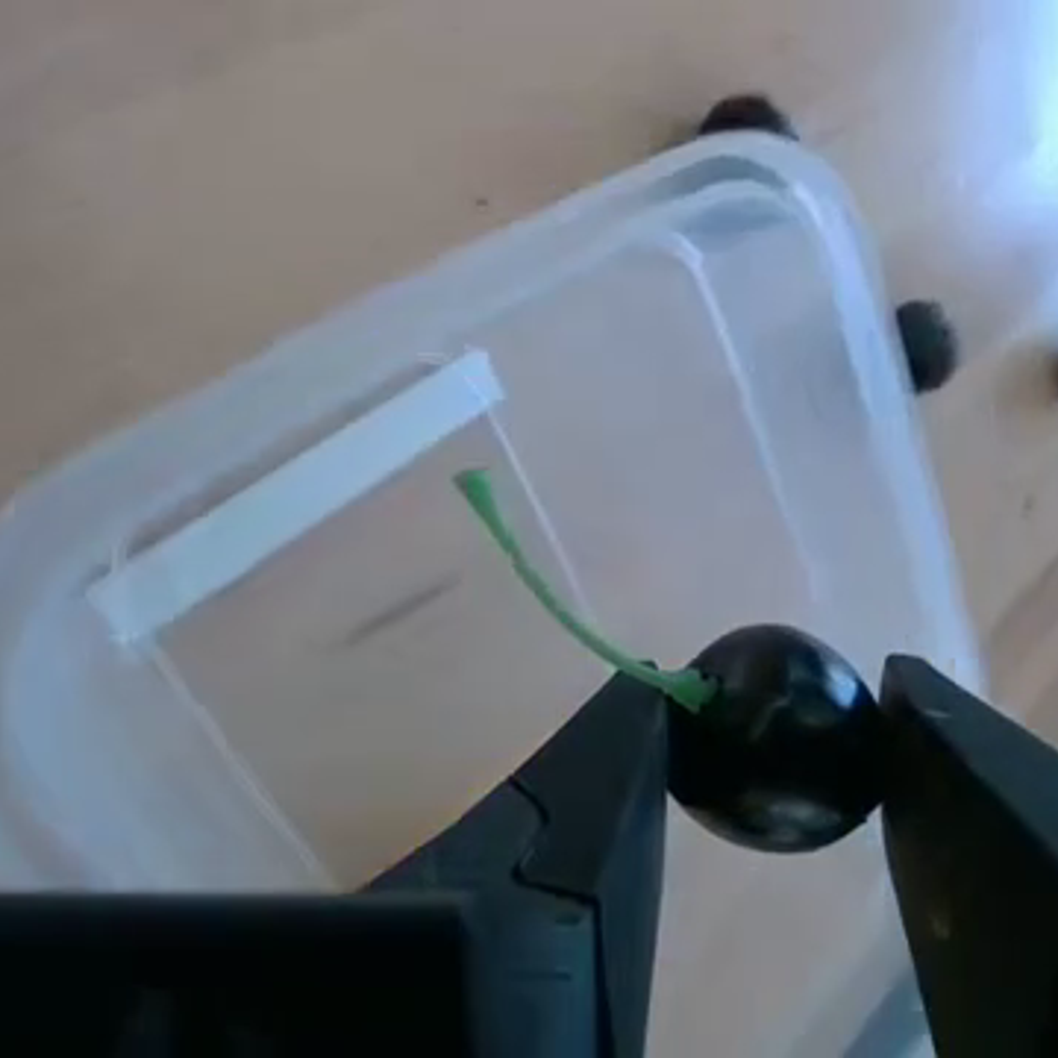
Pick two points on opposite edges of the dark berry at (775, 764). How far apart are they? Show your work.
Actual span ≈ 2.4 cm
Endpoints: (775, 624), (775, 850)
Apparent span = 850 - 624 = 226 px
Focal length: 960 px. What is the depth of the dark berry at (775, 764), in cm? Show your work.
Depth = focal length * actual span / apparent span = 960 * 2.4 / 226 = 10.2 cm
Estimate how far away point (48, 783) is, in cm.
15.6
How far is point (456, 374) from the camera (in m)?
0.191
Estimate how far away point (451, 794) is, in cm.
20.6
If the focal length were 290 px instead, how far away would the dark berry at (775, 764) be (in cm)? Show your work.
Depth = focal length * actual span / apparent span = 290 * 2.4 / 226 = 3.1 cm
